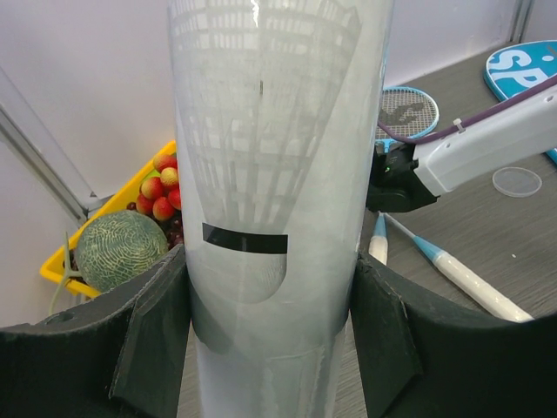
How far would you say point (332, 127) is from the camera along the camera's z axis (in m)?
0.09

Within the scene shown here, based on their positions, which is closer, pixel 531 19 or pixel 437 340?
pixel 437 340

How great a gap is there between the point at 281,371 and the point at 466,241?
458 millimetres

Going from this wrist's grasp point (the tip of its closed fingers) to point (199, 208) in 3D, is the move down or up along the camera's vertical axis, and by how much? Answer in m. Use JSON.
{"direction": "up", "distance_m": 0.019}

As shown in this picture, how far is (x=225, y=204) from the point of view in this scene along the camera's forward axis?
0.09m

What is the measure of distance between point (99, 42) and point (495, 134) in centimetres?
64.7

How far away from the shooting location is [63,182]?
2.400 ft

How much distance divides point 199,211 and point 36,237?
2.119 ft

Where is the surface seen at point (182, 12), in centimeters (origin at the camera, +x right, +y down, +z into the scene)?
(-2.3, -4.8, 8.1)

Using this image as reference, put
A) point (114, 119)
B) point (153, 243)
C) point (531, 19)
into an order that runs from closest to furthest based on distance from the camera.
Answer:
point (153, 243)
point (114, 119)
point (531, 19)

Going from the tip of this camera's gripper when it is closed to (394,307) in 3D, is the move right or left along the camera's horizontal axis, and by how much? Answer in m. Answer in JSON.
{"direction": "right", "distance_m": 0.032}

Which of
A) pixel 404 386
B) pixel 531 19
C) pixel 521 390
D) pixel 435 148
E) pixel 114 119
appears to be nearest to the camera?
pixel 521 390

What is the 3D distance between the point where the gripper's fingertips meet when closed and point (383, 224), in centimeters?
39.8

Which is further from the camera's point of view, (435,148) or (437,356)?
(435,148)

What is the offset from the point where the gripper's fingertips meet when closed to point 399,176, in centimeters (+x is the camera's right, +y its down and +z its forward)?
(14.4, -5.9, 24.9)

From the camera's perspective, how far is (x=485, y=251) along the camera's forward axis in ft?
1.53

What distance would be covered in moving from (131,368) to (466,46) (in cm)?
107.7

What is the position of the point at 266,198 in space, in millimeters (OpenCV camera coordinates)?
(-3, -3, 89)

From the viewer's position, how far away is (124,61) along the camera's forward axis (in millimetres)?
642

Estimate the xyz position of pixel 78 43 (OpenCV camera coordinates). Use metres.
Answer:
(-0.357, -0.298, 0.600)

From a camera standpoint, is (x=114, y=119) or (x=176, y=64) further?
(x=114, y=119)

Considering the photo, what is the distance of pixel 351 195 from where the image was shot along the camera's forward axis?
0.10m

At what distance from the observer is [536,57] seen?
765mm

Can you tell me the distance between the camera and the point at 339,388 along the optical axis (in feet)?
1.27

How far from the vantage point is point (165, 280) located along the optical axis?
10.4 cm

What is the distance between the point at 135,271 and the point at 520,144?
45.7 cm

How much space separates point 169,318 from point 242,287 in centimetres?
2.6
